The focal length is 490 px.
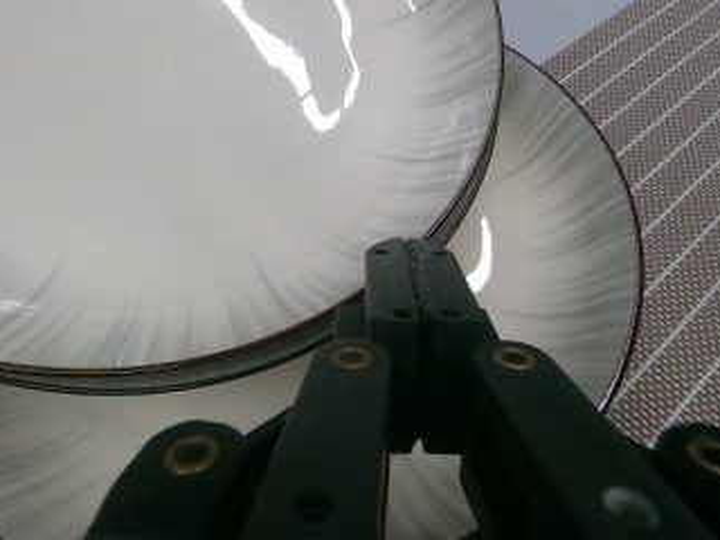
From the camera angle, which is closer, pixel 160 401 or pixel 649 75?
pixel 160 401

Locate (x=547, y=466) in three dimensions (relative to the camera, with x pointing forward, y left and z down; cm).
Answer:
(5.2, -2.0, 2.1)

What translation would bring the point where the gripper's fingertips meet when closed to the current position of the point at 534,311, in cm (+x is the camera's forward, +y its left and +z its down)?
(1.9, -3.7, 0.5)

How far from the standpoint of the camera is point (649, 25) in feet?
0.691

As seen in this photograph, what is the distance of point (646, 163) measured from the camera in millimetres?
170

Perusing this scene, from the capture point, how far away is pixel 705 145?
0.174 metres

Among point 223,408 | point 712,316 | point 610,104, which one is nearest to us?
point 223,408

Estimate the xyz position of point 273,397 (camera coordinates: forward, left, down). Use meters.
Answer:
(0.120, 0.021, 0.031)

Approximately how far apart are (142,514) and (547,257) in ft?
0.403

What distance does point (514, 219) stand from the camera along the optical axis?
6.08 inches

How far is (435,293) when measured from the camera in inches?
3.39

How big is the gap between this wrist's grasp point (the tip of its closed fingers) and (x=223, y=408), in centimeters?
5.1

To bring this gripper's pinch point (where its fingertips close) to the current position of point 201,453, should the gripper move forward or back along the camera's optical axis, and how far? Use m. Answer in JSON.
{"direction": "back", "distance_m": 0.052}

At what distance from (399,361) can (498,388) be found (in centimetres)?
1.9

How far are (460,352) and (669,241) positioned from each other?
0.114 meters

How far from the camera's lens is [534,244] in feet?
0.480

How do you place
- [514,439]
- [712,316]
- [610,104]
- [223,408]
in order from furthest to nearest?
1. [610,104]
2. [712,316]
3. [223,408]
4. [514,439]

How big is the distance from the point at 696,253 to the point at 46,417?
0.187 meters

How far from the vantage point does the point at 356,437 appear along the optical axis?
58 millimetres

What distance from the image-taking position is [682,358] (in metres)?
0.133

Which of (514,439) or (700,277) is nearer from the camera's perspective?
(514,439)

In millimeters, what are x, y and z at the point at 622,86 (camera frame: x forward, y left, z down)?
(190, -103, -72)

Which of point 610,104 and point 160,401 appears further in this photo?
point 610,104

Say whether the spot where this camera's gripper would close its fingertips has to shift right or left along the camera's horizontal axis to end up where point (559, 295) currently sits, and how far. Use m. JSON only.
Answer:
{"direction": "right", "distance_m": 0.044}

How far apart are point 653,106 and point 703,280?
0.076 meters

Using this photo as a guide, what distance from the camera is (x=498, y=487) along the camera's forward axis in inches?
2.59

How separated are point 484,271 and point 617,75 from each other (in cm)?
11.4
